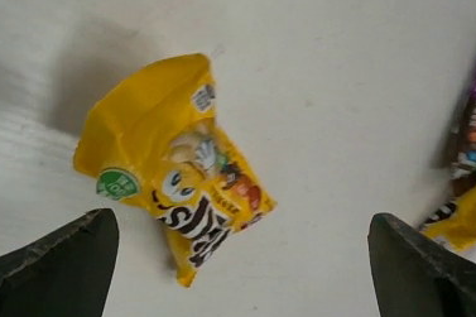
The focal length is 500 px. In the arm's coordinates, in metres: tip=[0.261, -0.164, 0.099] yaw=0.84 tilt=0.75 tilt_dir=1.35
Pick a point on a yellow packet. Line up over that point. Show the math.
Yellow packet: at (462, 222)
Spot straight below the gripper: (183, 176)
Error right in the image ≈ 0.242 m
Error up in the image ≈ -0.144 m
Image right, in the arm's axes = (cos(yaw), sin(yaw)) = (cos(0.84), sin(0.84)) = (0.667, 0.745)
Image up, in the arm's axes = (-sin(yaw), cos(yaw)) = (-0.745, 0.667)
Move = error right × image right + error up × image up = 0.242 × (0.667, 0.745) + (-0.144) × (-0.745, 0.667) = (0.269, 0.084) m
Goal = tip + move = (0.261, -0.164) + (0.269, 0.084) = (0.530, -0.080) m
Distance to move = √(0.269² + 0.084²) = 0.282 m
Lined up before the move (within 0.02 m)? 0.282 ≥ 0.02, so no
